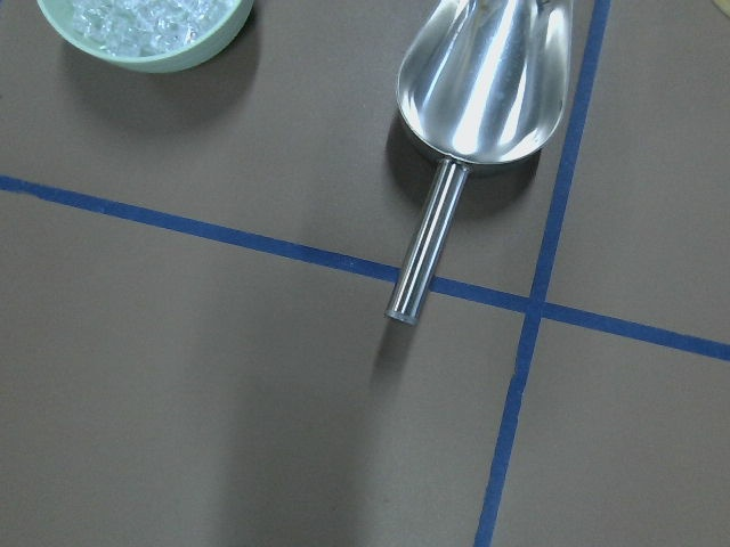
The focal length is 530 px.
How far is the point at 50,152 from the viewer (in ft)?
1.16

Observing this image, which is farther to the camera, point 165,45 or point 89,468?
point 89,468

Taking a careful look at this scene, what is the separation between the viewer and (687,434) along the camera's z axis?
31.7 centimetres

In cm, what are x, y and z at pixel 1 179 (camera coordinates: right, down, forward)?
(-24.5, -6.2, 35.4)

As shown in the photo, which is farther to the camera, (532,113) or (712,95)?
(712,95)

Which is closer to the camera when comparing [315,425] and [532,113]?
[532,113]

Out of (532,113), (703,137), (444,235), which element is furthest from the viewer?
(703,137)

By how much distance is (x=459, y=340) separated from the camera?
1.078ft

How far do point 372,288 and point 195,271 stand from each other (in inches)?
4.53

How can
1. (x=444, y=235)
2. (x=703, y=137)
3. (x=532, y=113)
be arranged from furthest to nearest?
(x=703, y=137) → (x=532, y=113) → (x=444, y=235)

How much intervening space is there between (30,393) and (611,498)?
0.37 metres

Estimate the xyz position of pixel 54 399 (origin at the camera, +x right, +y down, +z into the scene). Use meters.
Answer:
(-0.202, 0.083, 0.340)

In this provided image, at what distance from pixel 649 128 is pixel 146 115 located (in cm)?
32.5

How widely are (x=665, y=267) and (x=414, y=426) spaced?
18.3cm

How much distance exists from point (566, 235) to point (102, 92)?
12.55 inches

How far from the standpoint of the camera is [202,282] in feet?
1.12

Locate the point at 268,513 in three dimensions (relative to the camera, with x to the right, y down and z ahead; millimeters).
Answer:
(-61, 150, 327)

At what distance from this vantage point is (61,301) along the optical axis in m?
0.34

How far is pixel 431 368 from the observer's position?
328 mm

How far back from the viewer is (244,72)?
1.145 ft

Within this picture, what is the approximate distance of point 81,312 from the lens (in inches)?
13.53

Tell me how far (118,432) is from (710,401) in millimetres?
368

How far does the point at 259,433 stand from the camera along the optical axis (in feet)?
1.09
